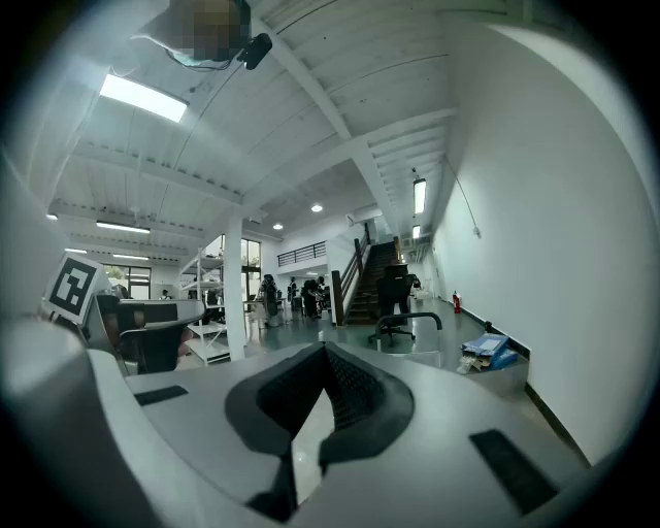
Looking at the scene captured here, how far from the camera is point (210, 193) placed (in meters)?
1.86

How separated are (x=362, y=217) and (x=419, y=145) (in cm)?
506.2

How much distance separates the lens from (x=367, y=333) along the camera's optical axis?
2486mm

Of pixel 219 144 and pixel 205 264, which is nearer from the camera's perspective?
pixel 219 144

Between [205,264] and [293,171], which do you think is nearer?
[293,171]

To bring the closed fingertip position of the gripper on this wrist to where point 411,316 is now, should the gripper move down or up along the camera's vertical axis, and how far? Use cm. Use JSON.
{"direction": "down", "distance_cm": 32.3}

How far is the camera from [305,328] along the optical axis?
3.36 m

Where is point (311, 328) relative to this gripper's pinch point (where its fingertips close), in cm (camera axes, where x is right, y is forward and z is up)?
(-36.6, 319.0, -129.8)

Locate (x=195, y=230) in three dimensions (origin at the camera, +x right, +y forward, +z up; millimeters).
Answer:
(-3167, 2997, 871)

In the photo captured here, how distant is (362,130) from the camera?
1393 millimetres

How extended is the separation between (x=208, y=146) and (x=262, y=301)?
356.9 centimetres

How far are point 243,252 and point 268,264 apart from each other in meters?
1.21

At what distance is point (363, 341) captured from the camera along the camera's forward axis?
2122mm

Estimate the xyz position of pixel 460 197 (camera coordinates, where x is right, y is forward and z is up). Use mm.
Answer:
(1874, 1730, 994)

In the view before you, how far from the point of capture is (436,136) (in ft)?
4.56

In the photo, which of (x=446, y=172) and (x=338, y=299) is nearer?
(x=446, y=172)

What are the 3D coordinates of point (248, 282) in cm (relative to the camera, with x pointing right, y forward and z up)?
(-338.9, 610.9, -62.7)

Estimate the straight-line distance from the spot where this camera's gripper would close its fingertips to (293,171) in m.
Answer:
2.08

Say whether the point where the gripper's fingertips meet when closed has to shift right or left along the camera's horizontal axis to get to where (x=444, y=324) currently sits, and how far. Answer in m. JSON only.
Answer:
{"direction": "right", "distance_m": 1.931}

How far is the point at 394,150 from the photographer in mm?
1705

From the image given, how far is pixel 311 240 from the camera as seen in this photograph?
6.63 meters

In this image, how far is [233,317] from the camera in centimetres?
226.0

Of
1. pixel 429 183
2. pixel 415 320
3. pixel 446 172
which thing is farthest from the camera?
pixel 415 320

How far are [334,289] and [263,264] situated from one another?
4217 millimetres

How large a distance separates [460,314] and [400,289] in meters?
2.01

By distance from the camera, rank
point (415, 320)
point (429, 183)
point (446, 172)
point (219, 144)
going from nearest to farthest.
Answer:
point (219, 144) < point (446, 172) < point (429, 183) < point (415, 320)

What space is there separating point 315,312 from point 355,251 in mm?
2337
